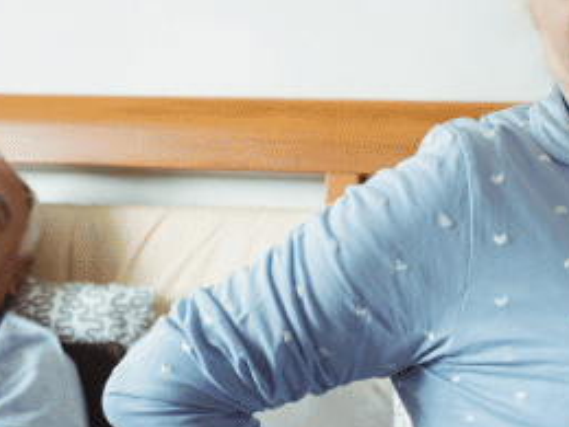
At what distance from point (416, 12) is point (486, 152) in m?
1.44

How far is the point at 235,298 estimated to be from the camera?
1.04 metres

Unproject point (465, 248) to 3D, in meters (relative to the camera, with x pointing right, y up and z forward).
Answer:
(0.12, -0.02, 1.02)

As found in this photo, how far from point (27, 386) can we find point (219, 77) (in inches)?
29.0

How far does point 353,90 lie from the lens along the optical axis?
8.25ft

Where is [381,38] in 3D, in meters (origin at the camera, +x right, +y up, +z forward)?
(0.16, 0.30, 2.49)

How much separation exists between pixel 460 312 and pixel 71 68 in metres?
1.76

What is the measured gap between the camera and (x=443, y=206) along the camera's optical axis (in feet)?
3.37

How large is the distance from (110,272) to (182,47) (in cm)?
43

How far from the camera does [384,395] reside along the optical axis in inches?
84.7

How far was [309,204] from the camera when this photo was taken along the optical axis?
2532 millimetres

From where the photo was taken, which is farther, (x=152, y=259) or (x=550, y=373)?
(x=152, y=259)

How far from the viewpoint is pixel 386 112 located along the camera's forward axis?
2.42m

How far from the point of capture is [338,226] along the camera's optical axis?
1028 mm

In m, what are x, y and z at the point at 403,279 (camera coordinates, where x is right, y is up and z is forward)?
(0.08, -0.05, 1.02)

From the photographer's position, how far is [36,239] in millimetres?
2446

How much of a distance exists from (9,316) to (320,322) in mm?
1350

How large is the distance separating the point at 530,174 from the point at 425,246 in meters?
0.10

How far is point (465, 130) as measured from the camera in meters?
1.08

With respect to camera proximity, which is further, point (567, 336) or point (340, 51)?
point (340, 51)

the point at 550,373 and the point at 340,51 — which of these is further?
the point at 340,51
